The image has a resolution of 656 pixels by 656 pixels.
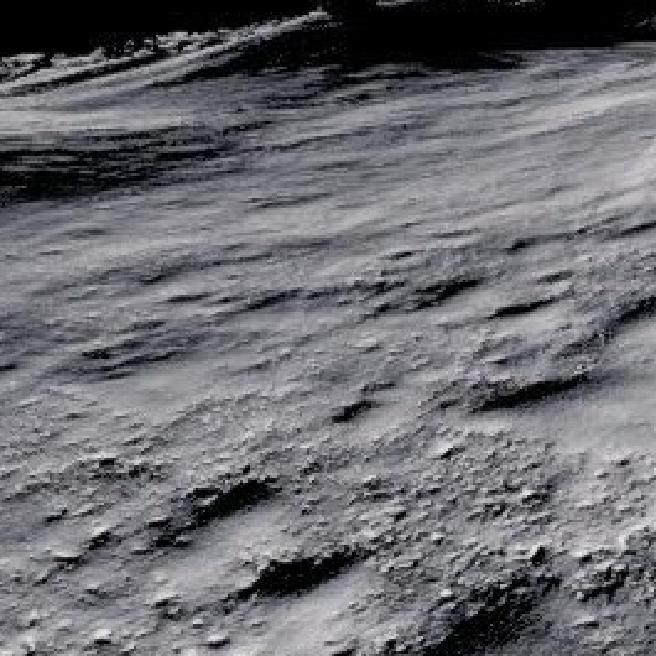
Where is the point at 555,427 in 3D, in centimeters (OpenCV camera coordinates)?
(156, 68, 523)

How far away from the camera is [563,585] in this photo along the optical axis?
3.72m

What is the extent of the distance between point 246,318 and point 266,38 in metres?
31.9

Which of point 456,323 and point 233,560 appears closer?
point 233,560

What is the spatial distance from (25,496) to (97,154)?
14.7 meters

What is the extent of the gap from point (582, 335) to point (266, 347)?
2.98 metres

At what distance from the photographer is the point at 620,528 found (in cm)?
402

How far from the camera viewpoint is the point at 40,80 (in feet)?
166

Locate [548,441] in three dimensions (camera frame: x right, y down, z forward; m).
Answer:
(1.46, 0.76, 5.07)

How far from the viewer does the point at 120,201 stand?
49.9 feet

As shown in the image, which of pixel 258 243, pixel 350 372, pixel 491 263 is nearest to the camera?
pixel 350 372

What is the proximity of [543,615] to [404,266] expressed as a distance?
6290 millimetres

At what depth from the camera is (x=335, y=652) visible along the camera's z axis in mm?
3669

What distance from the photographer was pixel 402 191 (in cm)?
1329

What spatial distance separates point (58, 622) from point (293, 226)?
848cm

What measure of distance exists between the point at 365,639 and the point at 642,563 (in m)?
1.42

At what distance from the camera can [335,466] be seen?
17.7 feet

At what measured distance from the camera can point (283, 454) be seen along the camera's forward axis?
18.7 feet

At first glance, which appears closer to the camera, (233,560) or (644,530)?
(644,530)

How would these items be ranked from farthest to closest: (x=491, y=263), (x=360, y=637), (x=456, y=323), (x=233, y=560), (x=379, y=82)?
(x=379, y=82) > (x=491, y=263) > (x=456, y=323) > (x=233, y=560) > (x=360, y=637)

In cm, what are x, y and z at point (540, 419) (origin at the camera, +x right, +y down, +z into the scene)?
(149, 65, 538)

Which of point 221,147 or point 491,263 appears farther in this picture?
point 221,147

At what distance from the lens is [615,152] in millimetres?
13208
